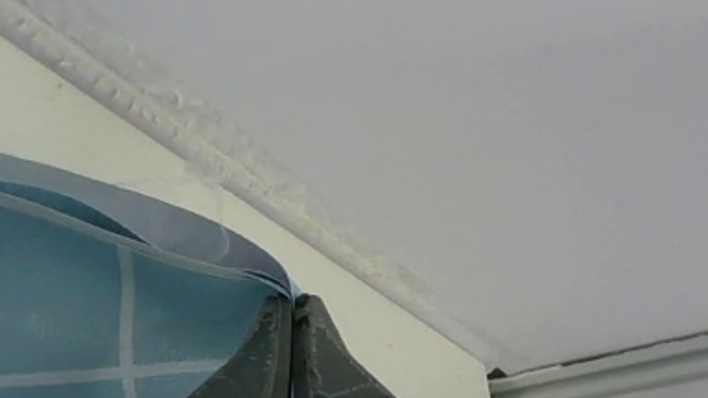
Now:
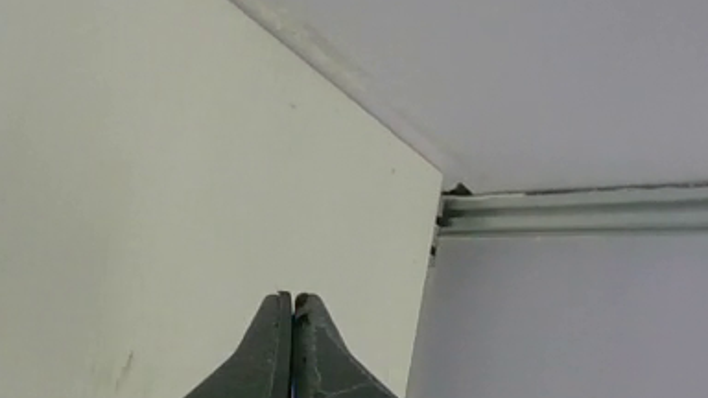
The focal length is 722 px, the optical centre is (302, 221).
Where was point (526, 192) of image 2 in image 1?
[563, 363]
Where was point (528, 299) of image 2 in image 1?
out of view
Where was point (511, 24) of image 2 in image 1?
[602, 237]
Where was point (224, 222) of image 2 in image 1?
out of view
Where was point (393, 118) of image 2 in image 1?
[451, 327]
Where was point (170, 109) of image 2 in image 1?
hidden
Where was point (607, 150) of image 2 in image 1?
[650, 317]
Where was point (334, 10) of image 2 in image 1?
[432, 250]
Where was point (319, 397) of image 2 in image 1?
on the gripper
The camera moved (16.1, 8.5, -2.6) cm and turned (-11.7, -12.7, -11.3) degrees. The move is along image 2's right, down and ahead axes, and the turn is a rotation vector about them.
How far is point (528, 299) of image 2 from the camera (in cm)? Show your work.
Match in image 1: out of view, so can't triangulate
Depth ≈ 62.7 cm
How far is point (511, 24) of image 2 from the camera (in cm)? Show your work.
Match in image 1: (602, 237)
Lens distortion: small
Corrected for the turn = (602, 237) rotated by (11.7, 12.7, 11.3) degrees = (820, 166)
Parallax in x = 820 - 511 = 309 px
Pixels from centre = 820 - 302 = 518 px
Depth = (focal length * move right - pixels from centre * move ahead) / parallax = (722 * 16.1 - 518 * (-2.6)) / 309 = (11624.2 - (-1346.8)) / 309 = 12971 / 309 = 42.0 cm
